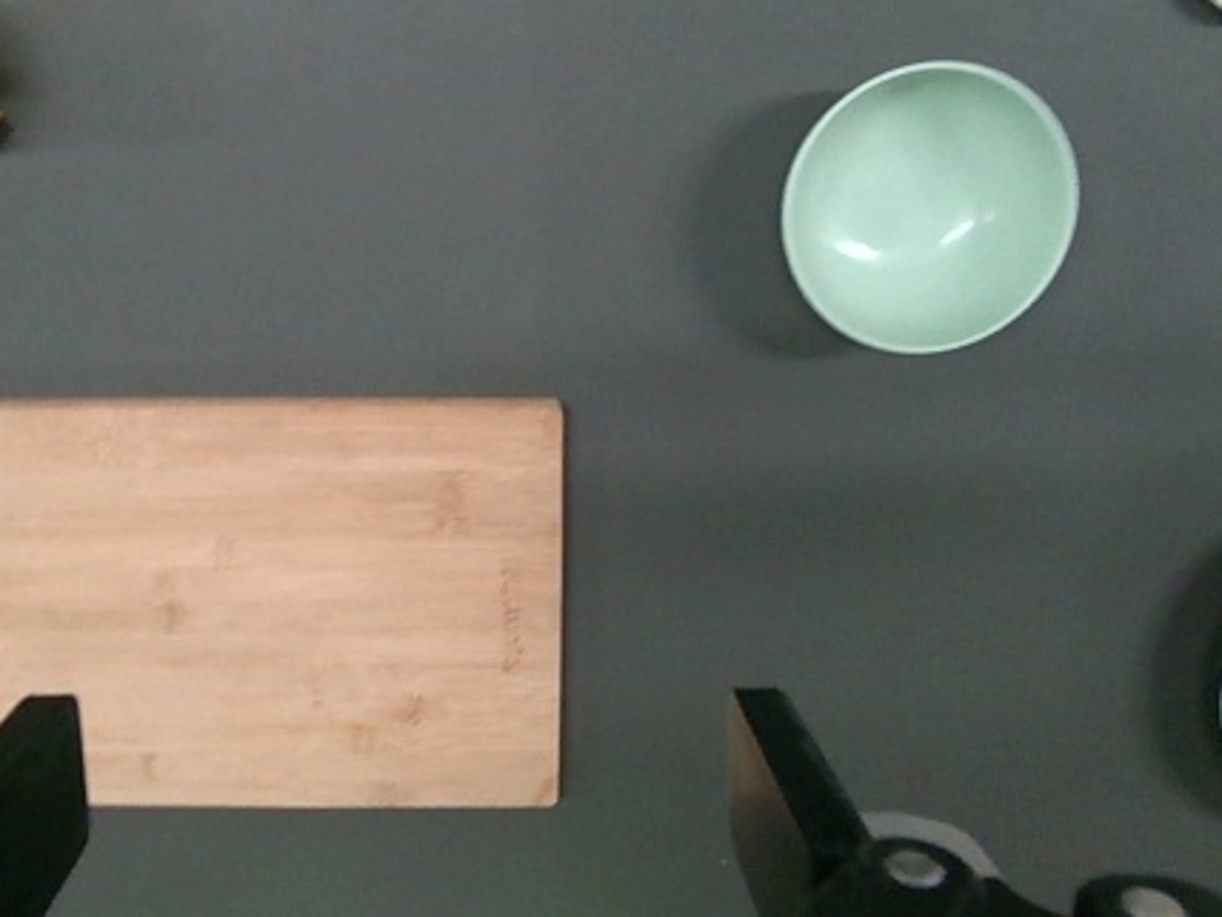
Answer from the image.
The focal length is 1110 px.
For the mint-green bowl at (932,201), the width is 13.2cm.
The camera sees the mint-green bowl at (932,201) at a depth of 55.2cm.
